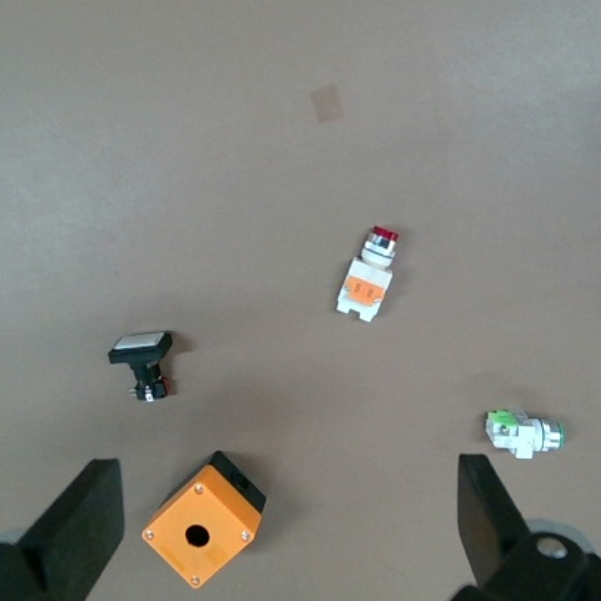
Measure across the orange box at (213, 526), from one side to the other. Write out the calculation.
Real span ≈ 7.6 cm
Edge pixels: (176, 489), (238, 551)
Apparent span = √((238 - 176)² + (551 - 489)²) = 88 px
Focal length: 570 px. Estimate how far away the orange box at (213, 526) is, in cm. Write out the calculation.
Distance = focal length × real span / apparent span = 570 × 7.6 / 88 = 49.2 cm
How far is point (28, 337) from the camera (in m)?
0.55
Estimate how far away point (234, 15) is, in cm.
50.3
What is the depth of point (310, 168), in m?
0.52
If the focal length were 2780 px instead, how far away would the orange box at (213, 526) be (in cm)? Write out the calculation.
Distance = focal length × real span / apparent span = 2780 × 7.6 / 88 = 240.1 cm
